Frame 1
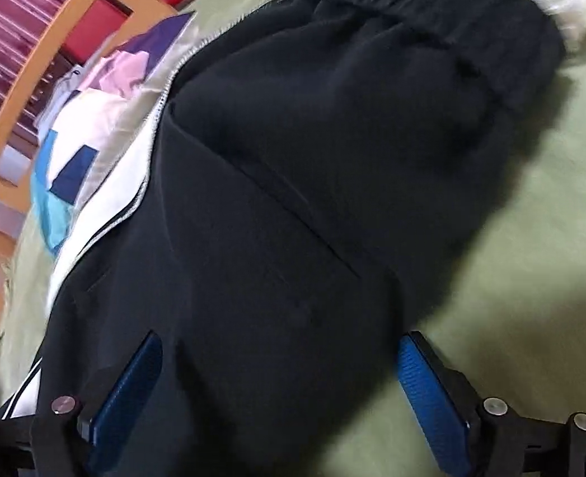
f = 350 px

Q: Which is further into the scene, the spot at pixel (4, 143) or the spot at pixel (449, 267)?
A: I think the spot at pixel (4, 143).
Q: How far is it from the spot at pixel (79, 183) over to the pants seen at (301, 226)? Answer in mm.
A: approx 338 millimetres
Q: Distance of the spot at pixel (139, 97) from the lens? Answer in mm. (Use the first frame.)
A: Close to 360 millimetres.
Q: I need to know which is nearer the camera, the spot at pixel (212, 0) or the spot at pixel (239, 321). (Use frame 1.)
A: It's the spot at pixel (239, 321).
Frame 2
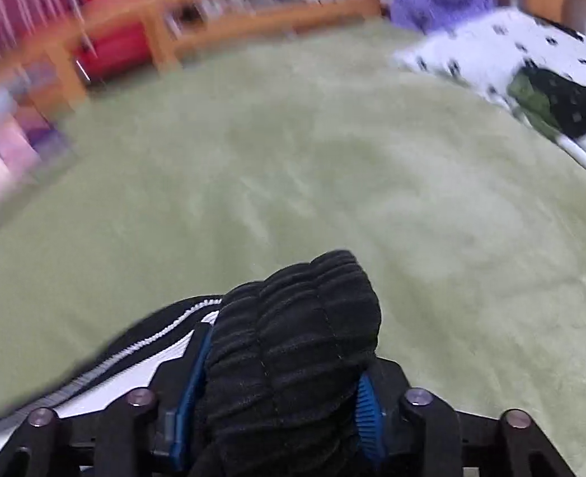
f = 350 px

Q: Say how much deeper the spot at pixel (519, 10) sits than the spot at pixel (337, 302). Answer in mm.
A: Approximately 471 millimetres.
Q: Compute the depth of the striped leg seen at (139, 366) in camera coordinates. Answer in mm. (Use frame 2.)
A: It's 225 millimetres away.
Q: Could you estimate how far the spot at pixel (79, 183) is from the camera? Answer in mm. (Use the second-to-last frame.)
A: Close to 336 millimetres.
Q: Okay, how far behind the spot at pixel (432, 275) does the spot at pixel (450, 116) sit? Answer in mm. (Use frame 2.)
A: Something like 197 millimetres.
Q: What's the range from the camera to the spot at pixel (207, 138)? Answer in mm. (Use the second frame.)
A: Around 513 millimetres.
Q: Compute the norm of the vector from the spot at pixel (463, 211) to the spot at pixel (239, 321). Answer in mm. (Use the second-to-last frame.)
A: Best guess: 81 millimetres.
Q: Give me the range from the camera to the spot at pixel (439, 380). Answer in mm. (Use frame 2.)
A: The depth is 195 millimetres.
